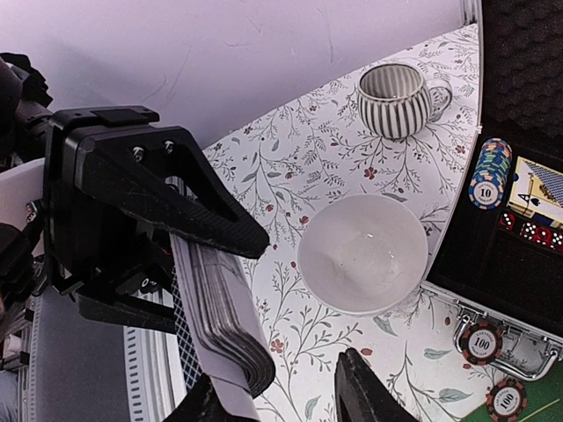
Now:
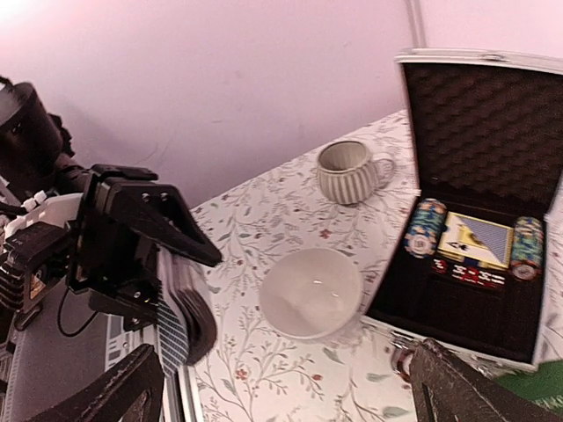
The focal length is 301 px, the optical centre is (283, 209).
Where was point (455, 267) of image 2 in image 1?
[525, 225]
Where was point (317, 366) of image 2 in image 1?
[365, 337]
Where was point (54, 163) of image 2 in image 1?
[13, 119]
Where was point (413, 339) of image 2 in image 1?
[481, 313]
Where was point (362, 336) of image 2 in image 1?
[419, 302]
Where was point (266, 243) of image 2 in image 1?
[300, 183]
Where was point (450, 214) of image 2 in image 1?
[519, 159]
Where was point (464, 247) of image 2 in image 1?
[535, 201]
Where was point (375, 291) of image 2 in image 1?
[436, 250]
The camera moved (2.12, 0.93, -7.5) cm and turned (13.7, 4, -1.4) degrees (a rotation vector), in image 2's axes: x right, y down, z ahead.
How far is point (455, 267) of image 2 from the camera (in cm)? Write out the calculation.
Same point in image 1: (525, 225)
Lens distortion: too large to triangulate
Depth ≈ 31.6 cm
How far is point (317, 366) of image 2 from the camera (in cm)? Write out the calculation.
Same point in image 1: (365, 337)
Lens distortion: too large to triangulate
Depth ≈ 31.2 cm
